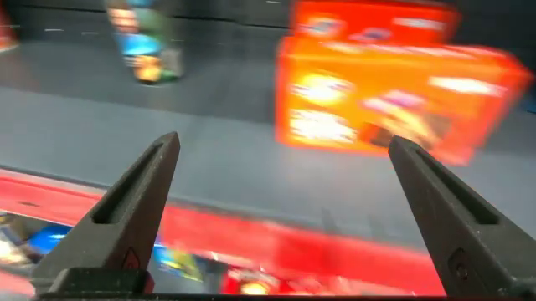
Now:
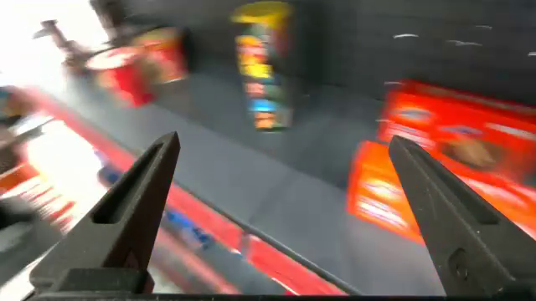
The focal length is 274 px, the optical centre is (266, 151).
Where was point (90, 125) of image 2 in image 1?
out of view
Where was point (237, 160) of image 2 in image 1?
[120, 123]
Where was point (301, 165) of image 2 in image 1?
[209, 111]
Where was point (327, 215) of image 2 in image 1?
[257, 152]
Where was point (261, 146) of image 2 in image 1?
[152, 102]
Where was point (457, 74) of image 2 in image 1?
out of view
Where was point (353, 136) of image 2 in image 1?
[261, 74]
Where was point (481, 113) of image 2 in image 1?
[383, 10]
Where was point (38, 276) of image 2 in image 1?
on the gripper
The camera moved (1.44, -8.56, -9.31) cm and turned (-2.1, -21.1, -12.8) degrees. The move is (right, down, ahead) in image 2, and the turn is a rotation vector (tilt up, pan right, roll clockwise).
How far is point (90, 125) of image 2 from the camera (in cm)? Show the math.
Same point in image 1: out of view, so can't triangulate
Depth by eye: about 57.0 cm
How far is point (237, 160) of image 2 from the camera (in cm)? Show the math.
Same point in image 1: (120, 123)
Lens distortion: small
With the camera's turn undone = (120, 123) rotated by (2.1, 21.1, 12.8) degrees = (241, 98)
Shift in y = 98 - 160 = -62 px
Pixels from centre = 98 - 151 = -53 px
Depth = (focal length * move down - pixels from centre * move ahead) / shift = (274 * (-8.56) - (-53) * (-9.31)) / (-62) = (-2345.44 - 493.43) / (-62) = -2838.87 / (-62) = 45.8 cm
